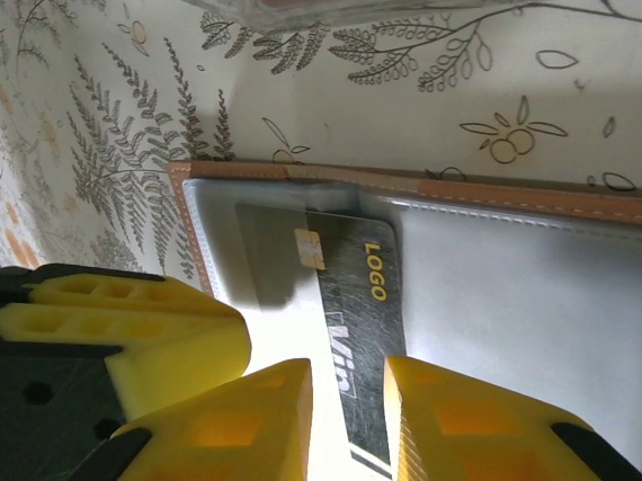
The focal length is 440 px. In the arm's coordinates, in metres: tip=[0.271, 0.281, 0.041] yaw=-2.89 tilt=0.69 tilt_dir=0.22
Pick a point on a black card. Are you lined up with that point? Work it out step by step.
Black card: pixel (363, 301)
Going straight down, the gripper lands at: (416, 314)
Offset right in the picture ~ -0.016 m
Offset up in the picture ~ -0.002 m
Picture right, in the arm's axes = (cos(yaw), sin(yaw)) = (cos(-2.89), sin(-2.89)) = (-0.969, -0.249)
Picture up, in the arm's axes = (-sin(yaw), cos(yaw)) = (0.249, -0.969)
Move = offset right * picture right + offset up * picture up = -0.016 * (-0.969, -0.249) + (-0.002) * (0.249, -0.969) = (0.015, 0.006) m
Goal = tip + move = (0.271, 0.281) + (0.015, 0.006) = (0.286, 0.287) m
Distance to move = sqrt(0.015**2 + 0.006**2) = 0.016 m
Lined up (within 0.02 m)? 0.016 < 0.02, so yes
